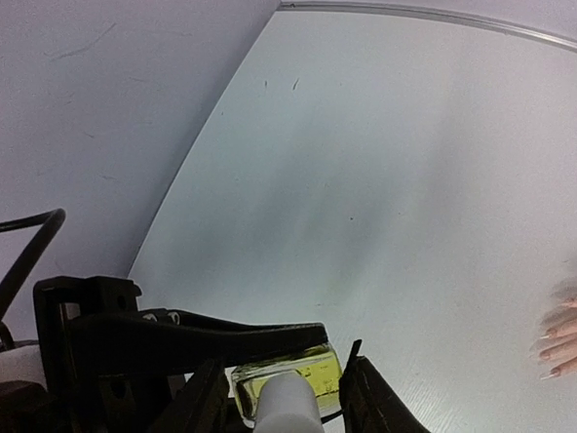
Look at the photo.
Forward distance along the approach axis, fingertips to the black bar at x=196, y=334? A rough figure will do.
roughly 8 mm
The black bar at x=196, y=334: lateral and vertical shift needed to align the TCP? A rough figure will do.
left: 31 mm, then up: 5 mm
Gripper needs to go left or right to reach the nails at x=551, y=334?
right
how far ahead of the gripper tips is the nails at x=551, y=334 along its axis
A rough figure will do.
roughly 102 mm
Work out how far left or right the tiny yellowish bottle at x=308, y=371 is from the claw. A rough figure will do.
right: 5 mm
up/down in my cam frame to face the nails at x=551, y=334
down
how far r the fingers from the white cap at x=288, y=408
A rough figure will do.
roughly 26 mm
